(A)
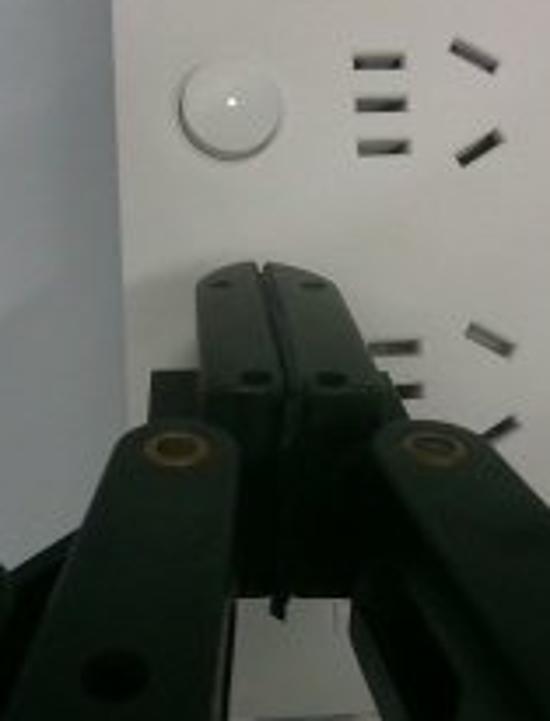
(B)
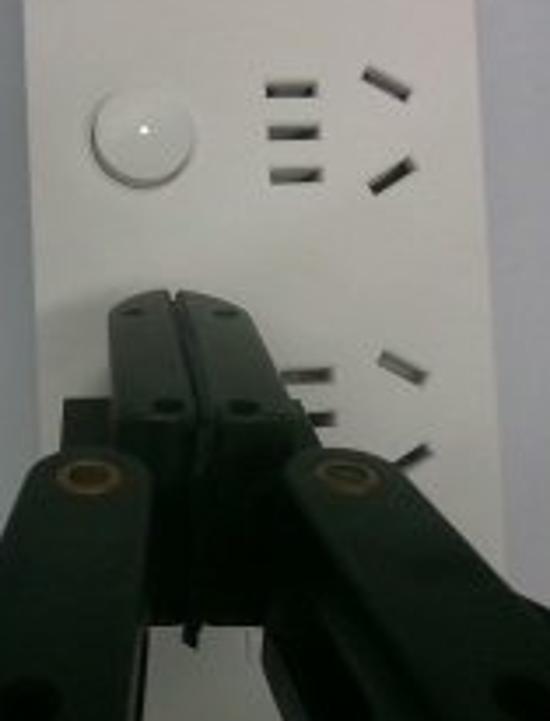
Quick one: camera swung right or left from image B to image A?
left
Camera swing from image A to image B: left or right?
right
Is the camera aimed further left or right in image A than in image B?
left
